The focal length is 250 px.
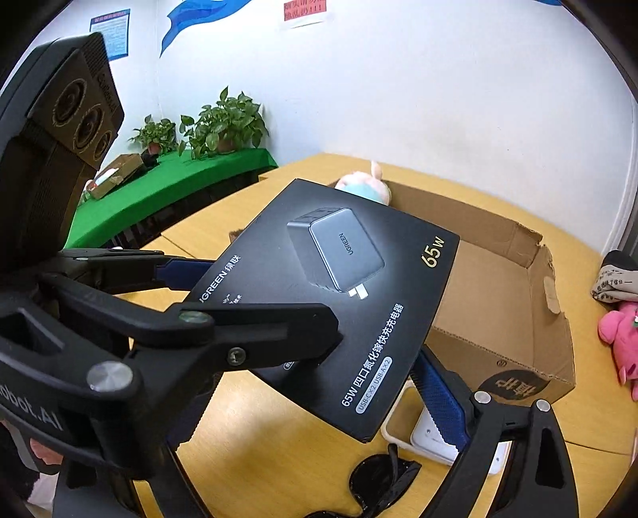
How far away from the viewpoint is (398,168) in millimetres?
837

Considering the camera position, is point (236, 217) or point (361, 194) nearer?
point (361, 194)

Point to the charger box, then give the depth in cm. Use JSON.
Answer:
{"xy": [339, 287], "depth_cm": 9.9}

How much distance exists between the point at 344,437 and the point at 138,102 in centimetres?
248.1

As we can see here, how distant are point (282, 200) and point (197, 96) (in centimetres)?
173.2

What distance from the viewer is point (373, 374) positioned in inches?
3.42

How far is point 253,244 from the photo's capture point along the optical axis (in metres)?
0.113

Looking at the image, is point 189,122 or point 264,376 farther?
point 189,122

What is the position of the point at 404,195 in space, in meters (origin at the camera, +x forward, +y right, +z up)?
(0.474, 0.188, 0.169)

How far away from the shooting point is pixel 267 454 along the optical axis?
186mm

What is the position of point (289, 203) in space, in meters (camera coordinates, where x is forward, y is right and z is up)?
(0.126, -0.014, 0.038)

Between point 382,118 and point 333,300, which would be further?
point 382,118

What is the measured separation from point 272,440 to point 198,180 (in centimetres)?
102.9

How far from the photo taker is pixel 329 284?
0.101 m

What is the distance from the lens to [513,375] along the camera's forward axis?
0.552 feet

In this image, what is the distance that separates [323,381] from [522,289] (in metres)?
0.446

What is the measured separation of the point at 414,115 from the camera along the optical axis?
2.260 ft

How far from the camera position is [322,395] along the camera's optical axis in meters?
0.086
